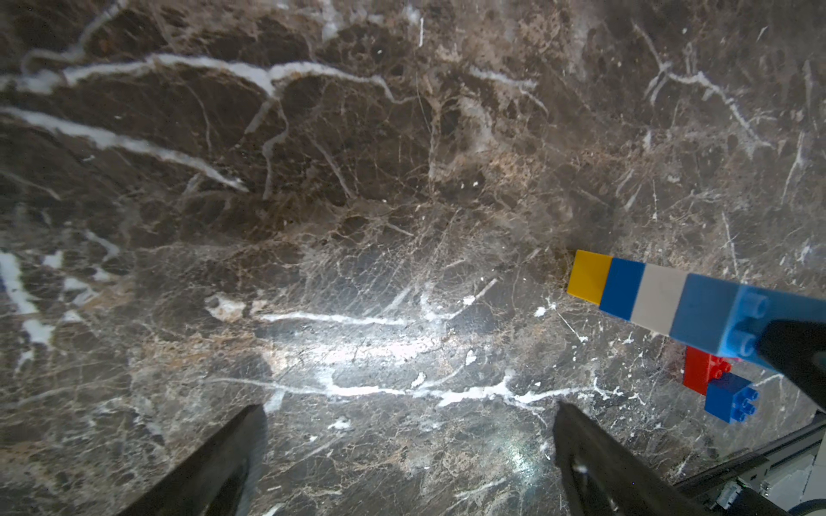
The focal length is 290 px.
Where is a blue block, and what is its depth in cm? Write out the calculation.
Location: (626, 271)
Edges: (614, 315), (629, 260)
Size in pixels = sqrt((629 - 614)**2 + (315 - 260)**2) = 57 px
Real size ~ 3.1 cm
Distance from the camera = focal length * real size / size in pixels = 290 * 3.1 / 57 = 15.8 cm
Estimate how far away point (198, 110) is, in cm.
12.4
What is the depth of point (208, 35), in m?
0.121
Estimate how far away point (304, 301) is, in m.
0.154
